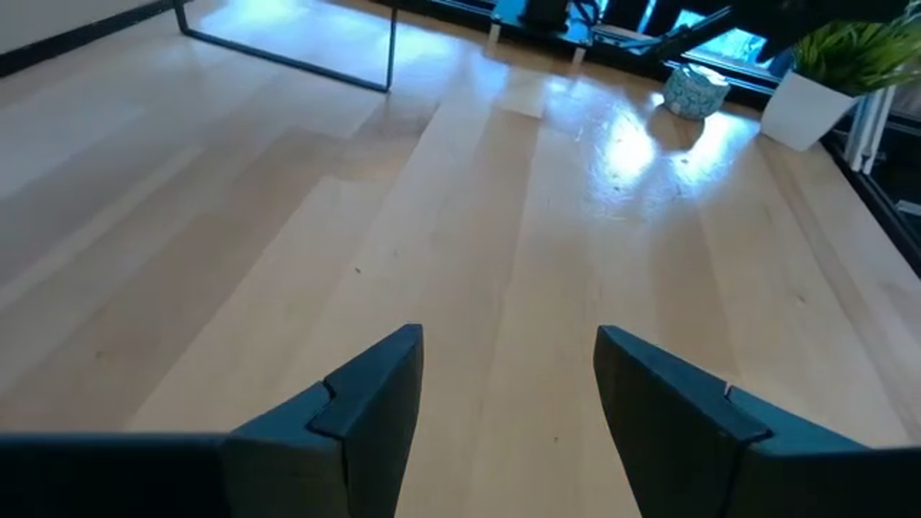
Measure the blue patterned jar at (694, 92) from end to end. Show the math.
True size ≈ 6.1 cm
Edges: (669, 79), (720, 105)
Apparent size = √((720 − 669)² + (105 − 79)²) = 57 px
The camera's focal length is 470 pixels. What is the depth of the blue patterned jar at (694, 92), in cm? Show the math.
Depth = focal length × true size / apparent size = 470 × 6.1 / 57 = 50.3 cm
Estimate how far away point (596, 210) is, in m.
0.36
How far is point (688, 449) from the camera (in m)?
0.07
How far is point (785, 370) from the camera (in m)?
0.28
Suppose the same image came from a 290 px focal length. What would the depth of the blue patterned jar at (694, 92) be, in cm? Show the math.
Depth = focal length × true size / apparent size = 290 × 6.1 / 57 = 31.0 cm
